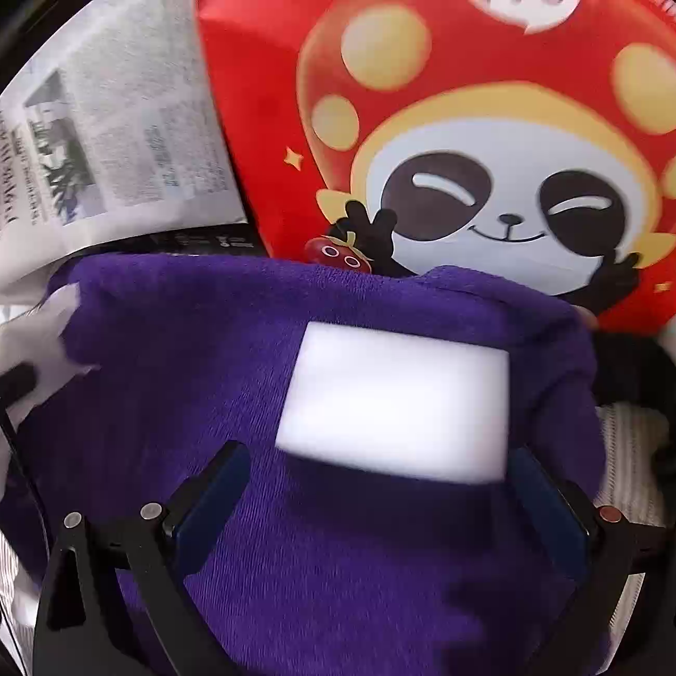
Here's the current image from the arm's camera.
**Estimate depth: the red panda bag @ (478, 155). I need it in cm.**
The depth is 8.4 cm.

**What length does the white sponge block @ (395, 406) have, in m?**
Roughly 0.080 m at its longest.

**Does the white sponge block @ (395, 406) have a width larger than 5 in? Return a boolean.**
False

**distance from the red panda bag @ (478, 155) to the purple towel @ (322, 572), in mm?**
approx 164 mm

